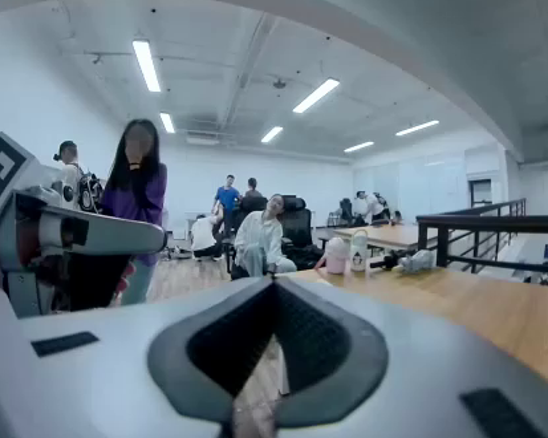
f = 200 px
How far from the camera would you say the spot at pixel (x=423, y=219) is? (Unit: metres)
1.085 m
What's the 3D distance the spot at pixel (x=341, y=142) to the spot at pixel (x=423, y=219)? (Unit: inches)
216.5 in
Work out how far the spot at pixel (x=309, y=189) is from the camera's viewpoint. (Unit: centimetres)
593.2 cm
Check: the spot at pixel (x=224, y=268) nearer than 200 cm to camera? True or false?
False
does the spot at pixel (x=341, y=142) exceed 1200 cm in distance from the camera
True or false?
False
